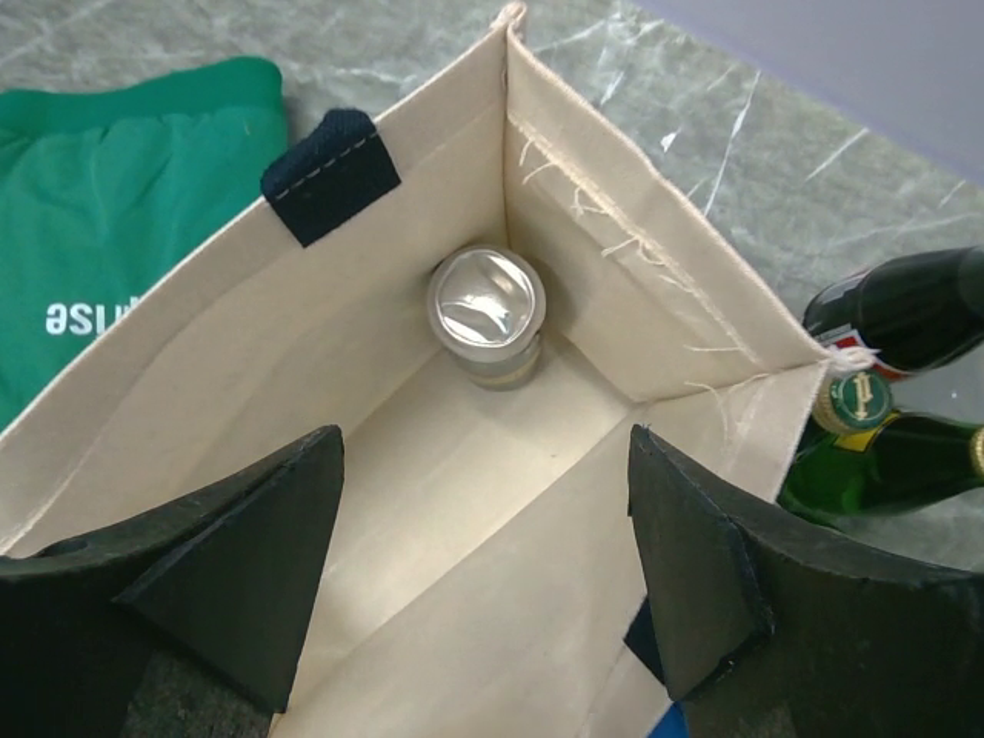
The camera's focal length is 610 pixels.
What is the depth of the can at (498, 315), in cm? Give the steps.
Physical span: about 5.4 cm
Opposite edges: (428, 307), (542, 321)
Apparent span = sqrt((542 - 428)^2 + (321 - 307)^2) = 115 px
Depth = focal length * physical span / apparent span = 610 * 5.4 / 115 = 28.6 cm
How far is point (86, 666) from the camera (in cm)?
6.1
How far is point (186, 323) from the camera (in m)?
0.19
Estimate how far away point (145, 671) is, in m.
0.07
